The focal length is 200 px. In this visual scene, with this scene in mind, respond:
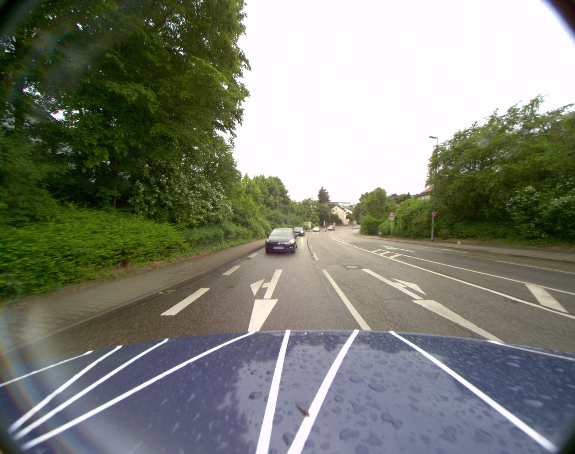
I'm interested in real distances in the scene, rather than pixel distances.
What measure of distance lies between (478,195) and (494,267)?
10821mm

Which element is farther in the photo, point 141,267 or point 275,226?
point 275,226

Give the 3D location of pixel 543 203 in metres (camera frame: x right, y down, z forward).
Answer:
(13.97, -1.40, 11.07)

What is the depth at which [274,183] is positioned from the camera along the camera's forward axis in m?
49.1

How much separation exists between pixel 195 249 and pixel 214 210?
10.3 ft

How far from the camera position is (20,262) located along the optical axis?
379cm

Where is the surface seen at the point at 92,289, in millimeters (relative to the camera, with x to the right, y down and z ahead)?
(-4917, 1512, 5070)

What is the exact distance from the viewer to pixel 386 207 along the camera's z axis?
4568cm

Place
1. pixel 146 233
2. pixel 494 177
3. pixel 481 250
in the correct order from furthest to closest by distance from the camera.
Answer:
pixel 494 177 → pixel 481 250 → pixel 146 233

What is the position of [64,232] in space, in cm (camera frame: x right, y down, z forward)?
(-569, 8, 513)

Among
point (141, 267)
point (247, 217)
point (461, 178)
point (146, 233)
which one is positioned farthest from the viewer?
point (247, 217)

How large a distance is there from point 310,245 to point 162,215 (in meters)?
11.2

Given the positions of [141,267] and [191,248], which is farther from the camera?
[191,248]

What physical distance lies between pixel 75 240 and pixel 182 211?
4681 mm

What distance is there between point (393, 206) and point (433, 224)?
22405mm

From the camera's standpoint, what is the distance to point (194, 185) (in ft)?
38.7

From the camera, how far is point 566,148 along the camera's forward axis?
10599 mm

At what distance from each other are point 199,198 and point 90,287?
580 centimetres

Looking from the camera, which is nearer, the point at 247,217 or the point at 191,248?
the point at 191,248

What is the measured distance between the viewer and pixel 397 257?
10.4 meters

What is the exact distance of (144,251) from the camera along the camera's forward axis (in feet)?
21.8

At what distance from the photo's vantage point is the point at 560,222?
10.8m

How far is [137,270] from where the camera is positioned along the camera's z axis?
6318 millimetres
